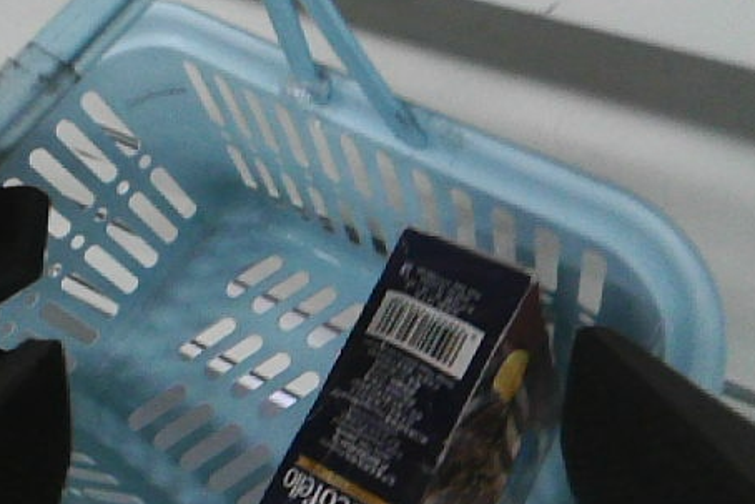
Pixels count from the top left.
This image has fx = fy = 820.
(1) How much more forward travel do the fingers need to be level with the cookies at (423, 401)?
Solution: 3.4 inches
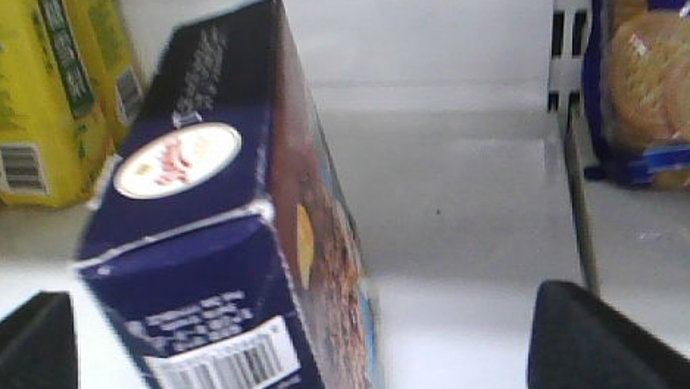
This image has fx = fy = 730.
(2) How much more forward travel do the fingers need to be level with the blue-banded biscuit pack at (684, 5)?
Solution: 8.1 inches
